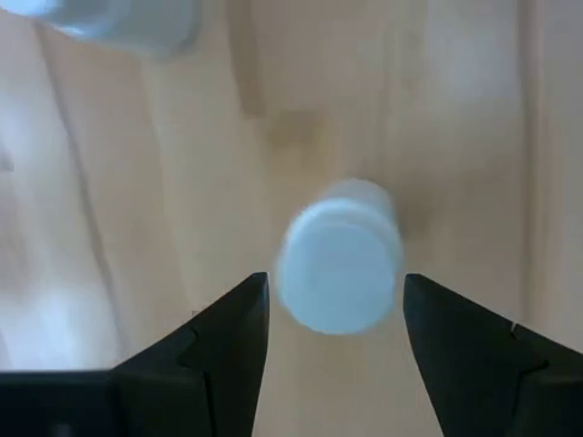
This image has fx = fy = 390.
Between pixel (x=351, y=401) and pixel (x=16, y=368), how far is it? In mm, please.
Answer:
223
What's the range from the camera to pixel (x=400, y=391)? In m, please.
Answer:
0.209
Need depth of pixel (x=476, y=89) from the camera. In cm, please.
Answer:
16.5
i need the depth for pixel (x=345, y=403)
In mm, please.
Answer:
218
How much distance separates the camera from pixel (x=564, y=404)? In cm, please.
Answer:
4.9
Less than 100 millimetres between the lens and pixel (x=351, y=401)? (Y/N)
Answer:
N
